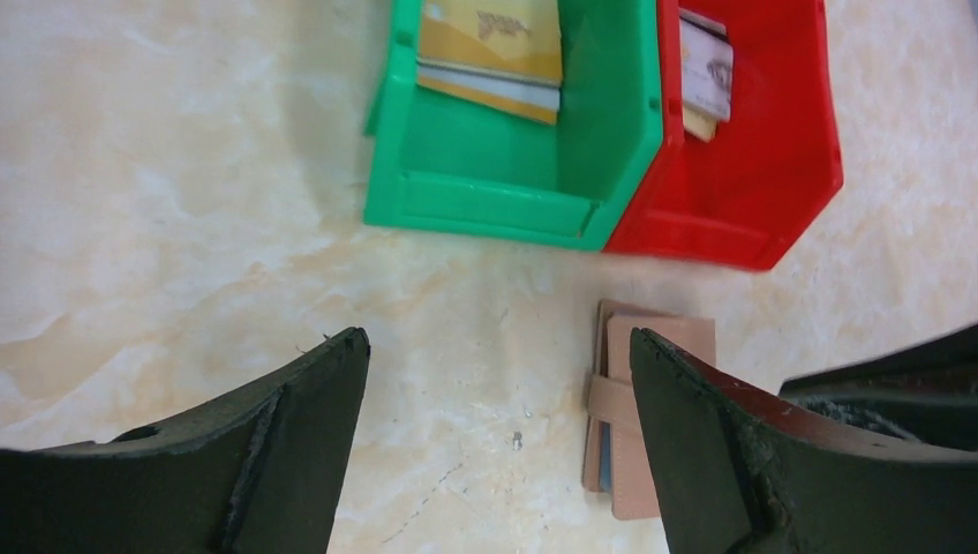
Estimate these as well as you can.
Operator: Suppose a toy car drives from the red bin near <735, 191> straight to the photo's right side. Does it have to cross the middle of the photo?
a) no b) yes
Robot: a) no
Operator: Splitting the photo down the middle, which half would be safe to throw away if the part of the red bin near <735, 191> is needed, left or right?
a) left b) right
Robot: a) left
